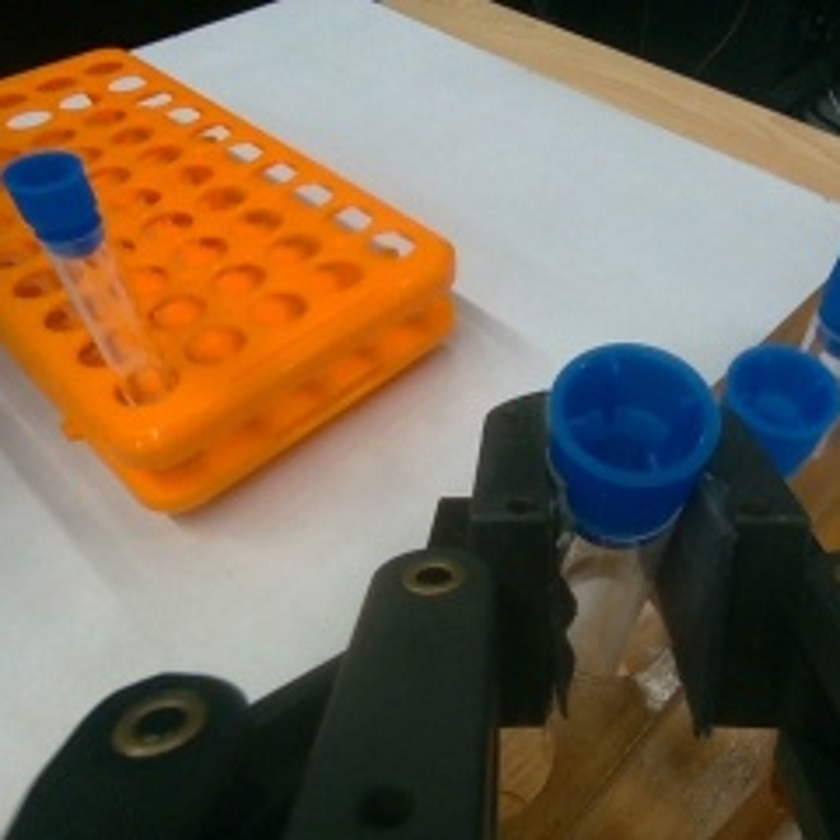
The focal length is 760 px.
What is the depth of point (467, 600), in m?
0.066
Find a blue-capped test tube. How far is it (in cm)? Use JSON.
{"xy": [43, 183], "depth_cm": 16.0}
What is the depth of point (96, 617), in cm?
21.9
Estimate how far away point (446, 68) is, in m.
0.459
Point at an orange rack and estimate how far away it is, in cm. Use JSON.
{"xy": [288, 278], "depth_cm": 24.6}
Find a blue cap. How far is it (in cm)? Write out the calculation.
Location: (631, 407)
Endpoints: (635, 344), (635, 540)
Apparent span = 540 - 344 = 196 px
Actual span ≈ 2.2 cm
Distance = focal length · actual span / apparent span = 760 · 2.2 / 196 = 8.5 cm
